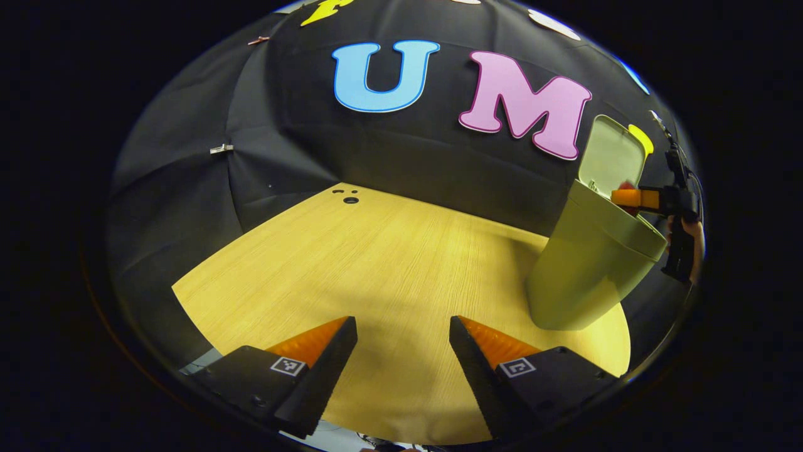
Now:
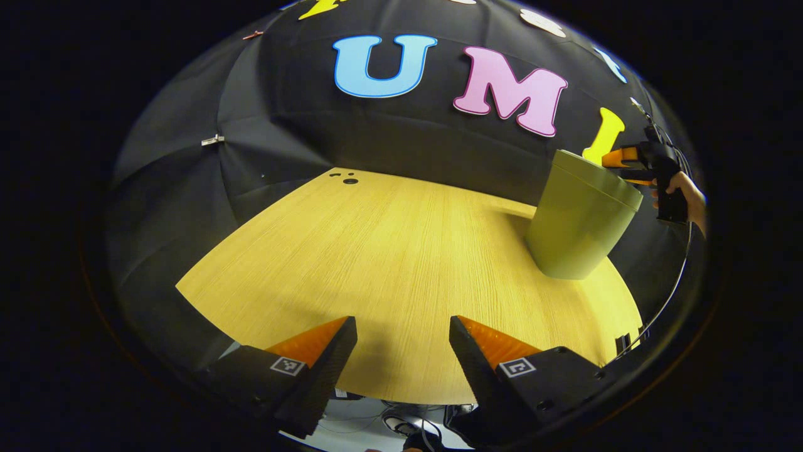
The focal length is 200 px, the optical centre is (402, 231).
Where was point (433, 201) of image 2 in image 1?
[431, 228]
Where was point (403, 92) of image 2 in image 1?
[404, 106]
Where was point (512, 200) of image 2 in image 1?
[523, 230]
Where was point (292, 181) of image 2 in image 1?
[298, 194]
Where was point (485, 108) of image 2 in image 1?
[496, 124]
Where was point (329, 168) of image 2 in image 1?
[334, 183]
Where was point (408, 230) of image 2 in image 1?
[391, 263]
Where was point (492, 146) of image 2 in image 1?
[504, 169]
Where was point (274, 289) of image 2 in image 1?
[248, 308]
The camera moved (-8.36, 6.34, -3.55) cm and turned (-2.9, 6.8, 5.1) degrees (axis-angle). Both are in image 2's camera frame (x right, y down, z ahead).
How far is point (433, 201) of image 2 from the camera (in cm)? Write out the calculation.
Same point in image 1: (431, 228)
Lens distortion: small
With the camera's turn undone = (431, 228) rotated by (2.9, -6.8, -5.1) degrees = (406, 216)
Disparity in x = 406 − 433 = -27 px
Pixels from centre = 406 − 402 = 4 px
Depth = (focal length × move right − pixels from centre × move ahead) ÷ disparity = (200 × (-8.36) − 4 × (-3.55)) ÷ (-27) = (-1672 − (-14.2)) ÷ (-27) = -1657.8 ÷ (-27) = 61.4 cm
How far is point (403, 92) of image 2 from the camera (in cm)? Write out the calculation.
Same point in image 1: (404, 106)
Lens distortion: too large to triangulate
Depth ≈ 47.5 cm
